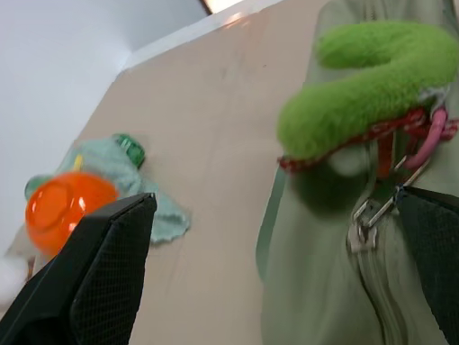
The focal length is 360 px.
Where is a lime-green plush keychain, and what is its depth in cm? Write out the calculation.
Position in the image: (409, 60)
Edges: (281, 113), (450, 36)
Size in pixels = √((450 − 281)² + (113 − 36)²) = 186 px
True size ≈ 6.0 cm
Distance = focal length × true size ÷ size in pixels = 360 × 6.0 ÷ 186 = 11.6 cm
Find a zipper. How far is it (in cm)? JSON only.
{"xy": [367, 250], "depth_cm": 11.1}
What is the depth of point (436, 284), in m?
0.081
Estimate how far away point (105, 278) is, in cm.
6.8
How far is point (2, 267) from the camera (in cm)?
46.0
